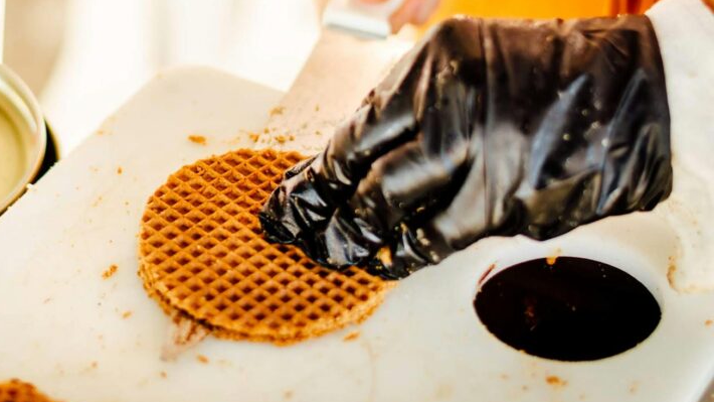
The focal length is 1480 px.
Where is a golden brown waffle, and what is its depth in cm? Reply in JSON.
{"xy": [239, 259], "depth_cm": 59.6}
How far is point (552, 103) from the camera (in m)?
0.569
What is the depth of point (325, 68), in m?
0.691
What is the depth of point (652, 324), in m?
0.592
